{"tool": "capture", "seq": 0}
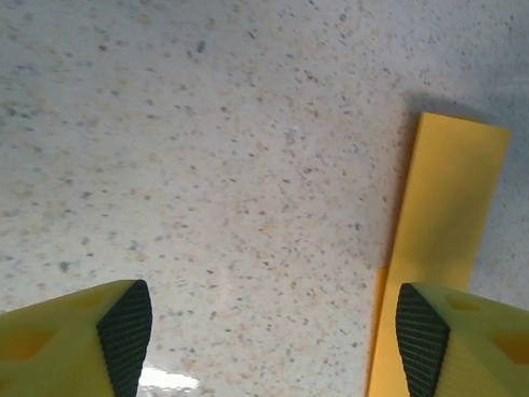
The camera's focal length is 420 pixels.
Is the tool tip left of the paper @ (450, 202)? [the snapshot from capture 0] yes
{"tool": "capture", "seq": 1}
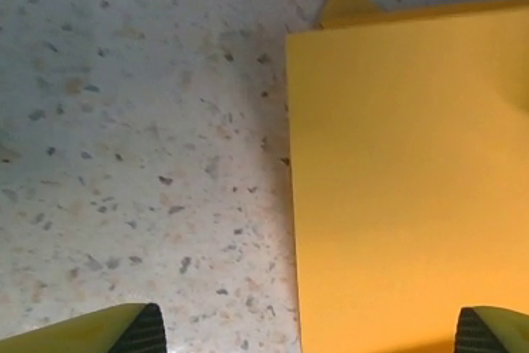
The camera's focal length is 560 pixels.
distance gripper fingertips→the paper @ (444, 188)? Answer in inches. 2.4 inches
